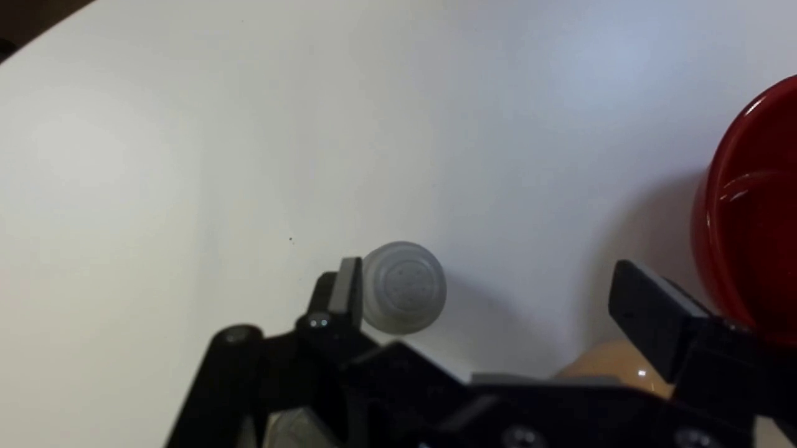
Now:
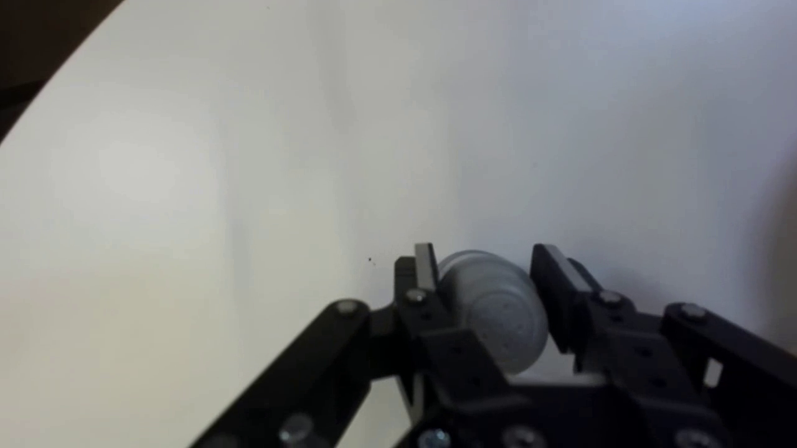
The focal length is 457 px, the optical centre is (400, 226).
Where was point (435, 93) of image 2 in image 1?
[370, 117]
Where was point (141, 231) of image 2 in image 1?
[95, 186]
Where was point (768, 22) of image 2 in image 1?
[620, 113]
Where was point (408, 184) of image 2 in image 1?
[336, 185]
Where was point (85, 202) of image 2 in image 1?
[47, 153]
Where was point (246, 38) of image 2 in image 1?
[222, 43]
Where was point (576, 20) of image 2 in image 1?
[486, 83]
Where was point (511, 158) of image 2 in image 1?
[421, 179]
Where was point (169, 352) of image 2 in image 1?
[99, 295]
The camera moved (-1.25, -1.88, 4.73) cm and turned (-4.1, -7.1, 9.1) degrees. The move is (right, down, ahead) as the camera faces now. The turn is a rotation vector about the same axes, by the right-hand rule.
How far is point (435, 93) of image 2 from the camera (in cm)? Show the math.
In image 1: (370, 117)
Lens distortion: small
With the camera's turn undone = (370, 117) rotated by (4.1, 7.1, -9.1) degrees = (407, 84)
Parallax in x = 407 − 435 = -28 px
Pixels from centre = 407 − 400 = 7 px
Depth = (focal length × move right − pixels from centre × move ahead) / parallax = (457 × (-1.25) − 7 × 4.73) / (-28) = (-571.25 − 33.11) / (-28) = -604.36 / (-28) = 21.6 cm
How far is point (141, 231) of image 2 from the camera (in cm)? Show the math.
In image 1: (95, 186)
Lens distortion: small
With the camera's turn undone = (95, 186) rotated by (4.1, 7.1, -9.1) degrees = (165, 198)
Parallax in y = 198 − 231 = -33 px
Pixels from centre = 198 − 226 = -28 px
Depth = (focal length × move down − pixels from centre × move ahead) / parallax = (457 × (-1.88) − (-28) × 4.73) / (-33) = (-859.16 − (-132.44)) / (-33) = -726.72 / (-33) = 22.0 cm
